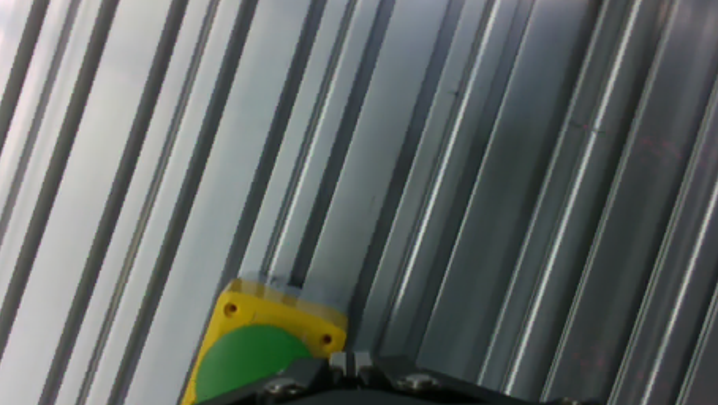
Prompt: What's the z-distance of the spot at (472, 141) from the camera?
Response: approx. 431mm

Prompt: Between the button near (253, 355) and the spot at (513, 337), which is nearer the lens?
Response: the button near (253, 355)

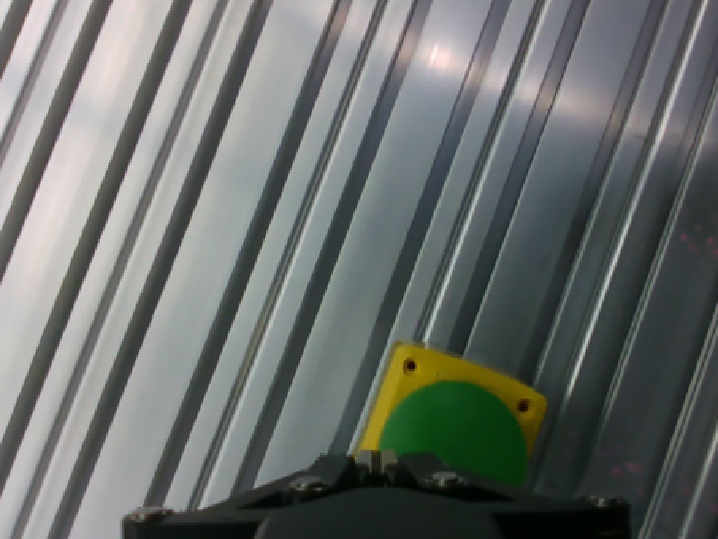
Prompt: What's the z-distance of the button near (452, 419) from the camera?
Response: approx. 279mm

